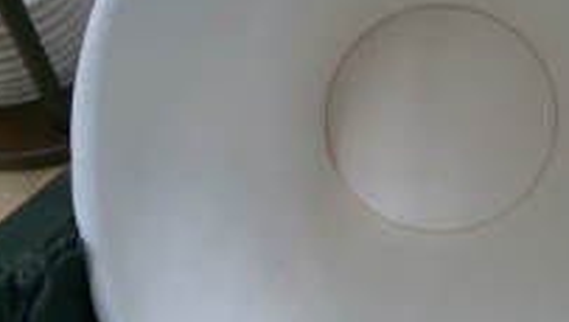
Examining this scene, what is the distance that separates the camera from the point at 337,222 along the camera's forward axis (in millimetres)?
112

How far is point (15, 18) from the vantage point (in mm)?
160

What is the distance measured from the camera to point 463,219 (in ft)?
0.386

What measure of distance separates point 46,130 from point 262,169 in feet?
0.478

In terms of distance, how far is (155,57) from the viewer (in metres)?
0.073

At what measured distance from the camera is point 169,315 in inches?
2.98

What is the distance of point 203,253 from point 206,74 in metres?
0.024

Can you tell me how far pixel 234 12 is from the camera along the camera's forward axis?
3.17 inches

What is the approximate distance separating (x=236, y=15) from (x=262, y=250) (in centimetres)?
3.4

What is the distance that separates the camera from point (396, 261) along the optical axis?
10.8 cm

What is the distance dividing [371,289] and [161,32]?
53 mm

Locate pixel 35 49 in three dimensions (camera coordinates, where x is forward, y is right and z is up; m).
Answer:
(0.174, -0.067, 0.031)

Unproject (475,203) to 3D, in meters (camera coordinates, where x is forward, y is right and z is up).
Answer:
(0.115, 0.037, -0.008)

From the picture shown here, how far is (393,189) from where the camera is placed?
11.9cm

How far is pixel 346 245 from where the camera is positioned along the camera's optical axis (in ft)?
0.360

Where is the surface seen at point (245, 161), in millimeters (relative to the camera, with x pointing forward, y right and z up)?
(91, -5, 0)
